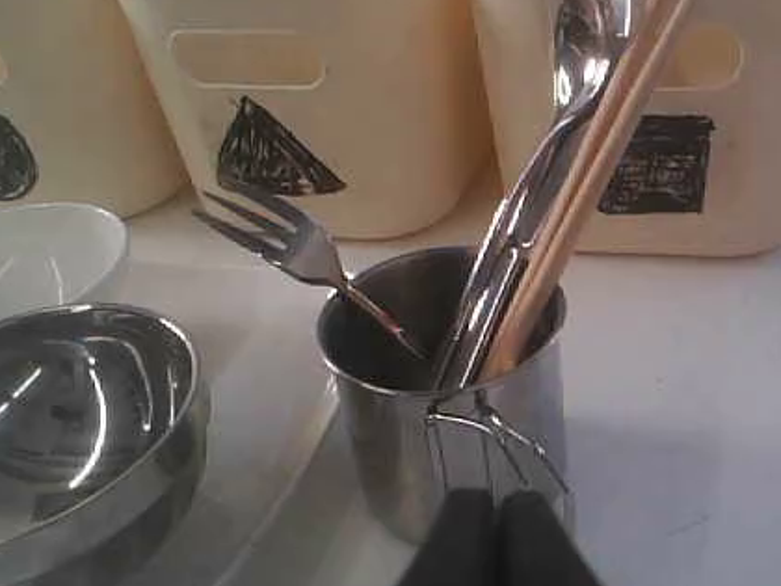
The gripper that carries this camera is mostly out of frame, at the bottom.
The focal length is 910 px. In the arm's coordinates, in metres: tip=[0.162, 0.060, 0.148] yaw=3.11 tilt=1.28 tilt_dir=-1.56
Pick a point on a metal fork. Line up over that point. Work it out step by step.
Metal fork: pixel (296, 248)
Going straight down, the gripper lands: below the picture
Offset right in the picture: about -0.060 m
Offset up in the picture: about 0.142 m
Picture right, in the arm's axes = (cos(yaw), sin(yaw)) = (cos(3.11), sin(3.11)) = (-1.000, 0.032)
Picture up, in the arm's axes = (-sin(yaw), cos(yaw)) = (-0.032, -1.000)
Move = offset right * picture right + offset up * picture up = -0.060 * (-1.000, 0.032) + 0.142 * (-0.032, -1.000) = (0.055, -0.144) m
Target = tip + move = (0.162, 0.060) + (0.055, -0.144) = (0.217, -0.084) m
Distance to move = sqrt(0.055^2 + (-0.144)^2) = 0.154 m
Already lined up (within 0.02 m)? 0.154 >= 0.02, so no
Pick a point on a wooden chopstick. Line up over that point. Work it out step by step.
Wooden chopstick: pixel (648, 71)
Going straight down, the gripper lands: below the picture
Offset right in the picture: about 0.047 m
Offset up in the picture: about 0.196 m
Picture right, in the arm's axes = (cos(yaw), sin(yaw)) = (cos(3.11), sin(3.11)) = (-1.000, 0.032)
Picture up, in the arm's axes = (-sin(yaw), cos(yaw)) = (-0.032, -1.000)
Move = offset right * picture right + offset up * picture up = 0.047 * (-1.000, 0.032) + 0.196 * (-0.032, -1.000) = (-0.053, -0.194) m
Target = tip + move = (0.162, 0.060) + (-0.053, -0.194) = (0.109, -0.134) m
Distance to move = sqrt((-0.053)^2 + (-0.194)^2) = 0.201 m
Already lined up (within 0.02 m)? 0.201 >= 0.02, so no
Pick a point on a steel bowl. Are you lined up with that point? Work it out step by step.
Steel bowl: pixel (52, 425)
Going straight down, the gripper lands: below the picture
Offset right in the picture: about -0.157 m
Offset up in the picture: about 0.146 m
Picture right, in the arm's axes = (cos(yaw), sin(yaw)) = (cos(3.11), sin(3.11)) = (-1.000, 0.032)
Picture up, in the arm's axes = (-sin(yaw), cos(yaw)) = (-0.032, -1.000)
Move = offset right * picture right + offset up * picture up = -0.157 * (-1.000, 0.032) + 0.146 * (-0.032, -1.000) = (0.152, -0.151) m
Target = tip + move = (0.162, 0.060) + (0.152, -0.151) = (0.314, -0.091) m
Distance to move = sqrt(0.152^2 + (-0.151)^2) = 0.214 m
Lined up (within 0.02 m)? 0.214 >= 0.02, so no
